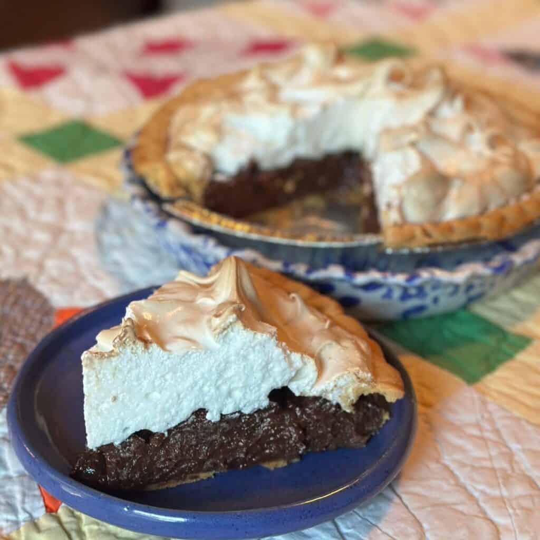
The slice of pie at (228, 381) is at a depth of 0.459 metres.
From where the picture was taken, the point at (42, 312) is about 0.580 metres away.
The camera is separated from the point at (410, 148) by 0.636 metres.
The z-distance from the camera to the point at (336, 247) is 0.595 metres.
